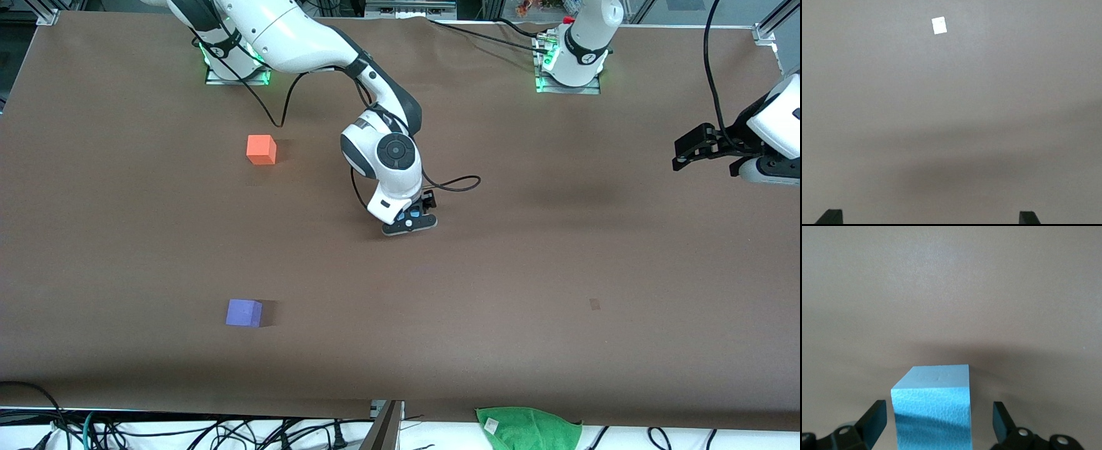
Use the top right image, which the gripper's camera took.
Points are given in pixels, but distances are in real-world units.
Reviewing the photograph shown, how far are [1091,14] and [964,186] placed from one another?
417mm

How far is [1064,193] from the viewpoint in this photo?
2.039ft

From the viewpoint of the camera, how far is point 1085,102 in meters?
0.587

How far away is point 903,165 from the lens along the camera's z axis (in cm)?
61.0

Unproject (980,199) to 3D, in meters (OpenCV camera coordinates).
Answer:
(0.057, 0.182, 0.624)

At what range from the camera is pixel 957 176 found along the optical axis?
2.016ft

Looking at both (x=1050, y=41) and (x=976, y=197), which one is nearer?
(x=1050, y=41)

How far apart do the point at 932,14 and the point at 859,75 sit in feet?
0.604

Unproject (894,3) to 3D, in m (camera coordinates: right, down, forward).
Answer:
(-0.108, -0.203, 0.552)

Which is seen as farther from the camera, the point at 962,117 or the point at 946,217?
the point at 946,217

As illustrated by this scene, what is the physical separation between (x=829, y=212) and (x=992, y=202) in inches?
20.26

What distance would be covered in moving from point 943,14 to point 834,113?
289mm

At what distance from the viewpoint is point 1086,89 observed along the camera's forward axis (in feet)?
1.910

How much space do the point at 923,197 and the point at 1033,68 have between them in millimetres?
343

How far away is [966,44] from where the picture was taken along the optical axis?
567 mm

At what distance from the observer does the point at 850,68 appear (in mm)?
574

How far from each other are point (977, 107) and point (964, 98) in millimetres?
30

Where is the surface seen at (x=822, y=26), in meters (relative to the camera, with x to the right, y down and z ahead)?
(-0.246, -0.162, 0.559)

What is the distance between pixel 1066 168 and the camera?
2.008 feet

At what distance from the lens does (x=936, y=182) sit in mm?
617

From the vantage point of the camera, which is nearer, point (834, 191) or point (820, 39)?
point (820, 39)
